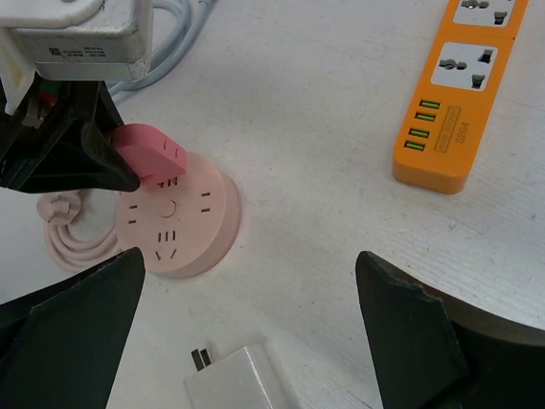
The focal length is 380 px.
- How far is pixel (92,85) from where the picture was taken, in cm? Tell me briefly.
- Judging by eye, pixel (92,85) is 17.2 cm from the camera.
- What's the camera's distance to pixel (365,365), in cm? Tell me briefly.
- The range from the camera to pixel (365,365) is 24.0 cm.
- Please tell me the depth of pixel (314,207) as seen from the camera. (in cm) Tell me briefly.
- The camera sees pixel (314,207) at a depth of 28.6 cm.
- From where this photo was taken, how far away is pixel (419,238), in cm? Tell me briefly.
- Judging by eye, pixel (419,238) is 25.6 cm from the camera.
- How far does pixel (247,196) lie from the point of view of this shot, in cm? Tell me briefly.
- Along the camera's viewing axis, pixel (247,196) is 30.7 cm out.
- Check which of pixel (178,131) and pixel (112,321) is farther from the camera. Use a full sentence.
- Between pixel (178,131) and pixel (112,321), the object deeper in the scene is pixel (178,131).
- If I drew a straight line from pixel (178,131) to pixel (419,238), how long would it be, in cm? Tell me briefly.
- Straight-line distance, pixel (178,131) to pixel (419,238): 22.9 cm.
